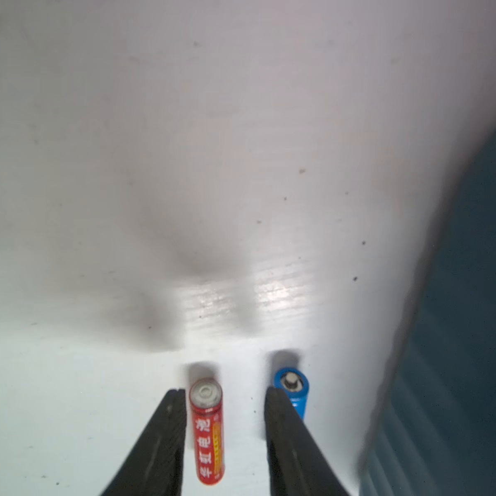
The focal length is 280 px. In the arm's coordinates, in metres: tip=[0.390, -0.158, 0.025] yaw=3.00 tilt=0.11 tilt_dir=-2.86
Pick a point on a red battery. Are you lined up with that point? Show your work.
Red battery: pixel (206, 432)
Where the gripper would land: (225, 360)
Offset right in the image ≈ -0.009 m
Offset up in the image ≈ -0.022 m
Image right, in the arm's axes = (cos(yaw), sin(yaw)) = (cos(3.00), sin(3.00)) = (-0.990, 0.141)
Image up, in the arm's axes = (-sin(yaw), cos(yaw)) = (-0.141, -0.990)
Move = offset right · image right + offset up · image up = -0.009 · (-0.990, 0.141) + (-0.022) · (-0.141, -0.990) = (0.012, 0.021) m
Target = tip + move = (0.390, -0.158) + (0.012, 0.021) = (0.402, -0.137) m
Length of the move = √(0.012² + 0.021²) = 0.024 m
Lined up (within 0.02 m)? 0.024 ≥ 0.02, so no
